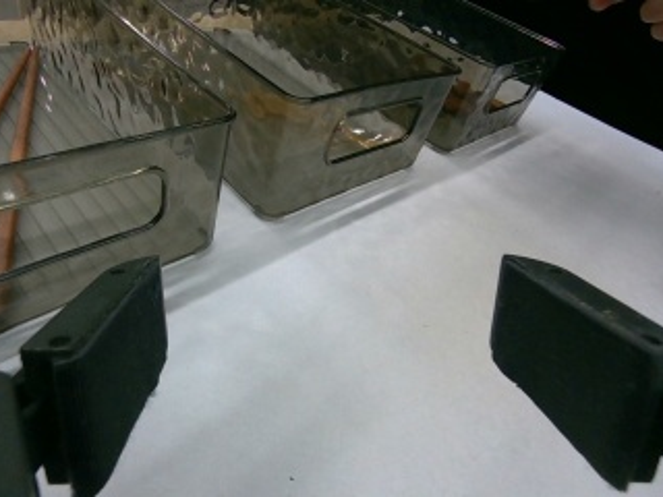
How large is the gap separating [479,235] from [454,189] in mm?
50

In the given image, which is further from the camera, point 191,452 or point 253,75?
point 253,75

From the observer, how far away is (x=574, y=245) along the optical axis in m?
0.334

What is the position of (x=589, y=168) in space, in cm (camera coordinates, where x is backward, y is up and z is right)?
(-44.2, 7.5, 24.1)

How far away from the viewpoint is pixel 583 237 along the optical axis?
34.5 centimetres

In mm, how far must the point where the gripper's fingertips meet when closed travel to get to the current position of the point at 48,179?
97

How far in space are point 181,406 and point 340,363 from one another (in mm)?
72

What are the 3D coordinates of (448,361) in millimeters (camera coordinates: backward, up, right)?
(-222, -55, 56)

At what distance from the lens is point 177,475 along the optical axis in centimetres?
15.0

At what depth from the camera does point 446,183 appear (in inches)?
13.66

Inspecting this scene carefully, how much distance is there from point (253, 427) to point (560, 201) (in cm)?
31.5

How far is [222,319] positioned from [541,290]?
148 millimetres

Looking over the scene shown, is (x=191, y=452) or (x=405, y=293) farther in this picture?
(x=405, y=293)

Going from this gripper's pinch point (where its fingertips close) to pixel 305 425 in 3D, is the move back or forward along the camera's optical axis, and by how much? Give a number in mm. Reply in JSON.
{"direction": "forward", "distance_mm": 63}

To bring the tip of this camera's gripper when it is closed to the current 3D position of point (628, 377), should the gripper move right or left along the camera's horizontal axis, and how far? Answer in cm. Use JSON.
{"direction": "right", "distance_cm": 4.3}

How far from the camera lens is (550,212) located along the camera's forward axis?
0.359m

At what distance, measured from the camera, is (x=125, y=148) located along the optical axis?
0.150 meters

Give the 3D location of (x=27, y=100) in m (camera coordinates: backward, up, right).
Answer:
(-0.269, 0.094, -0.193)

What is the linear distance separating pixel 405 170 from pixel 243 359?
208 mm

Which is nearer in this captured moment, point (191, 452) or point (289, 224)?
point (191, 452)

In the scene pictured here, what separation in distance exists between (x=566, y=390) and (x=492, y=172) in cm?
32.4

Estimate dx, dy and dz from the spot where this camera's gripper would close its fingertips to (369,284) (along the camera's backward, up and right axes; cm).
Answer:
(-13.1, -1.2, 2.0)

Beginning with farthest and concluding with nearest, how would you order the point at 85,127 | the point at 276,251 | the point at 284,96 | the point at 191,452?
the point at 85,127
the point at 276,251
the point at 284,96
the point at 191,452

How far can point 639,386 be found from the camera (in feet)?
0.223

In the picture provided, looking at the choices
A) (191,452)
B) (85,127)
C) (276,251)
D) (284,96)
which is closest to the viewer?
(191,452)

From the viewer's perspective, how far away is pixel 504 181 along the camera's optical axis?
0.376m

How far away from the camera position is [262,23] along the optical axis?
0.425m
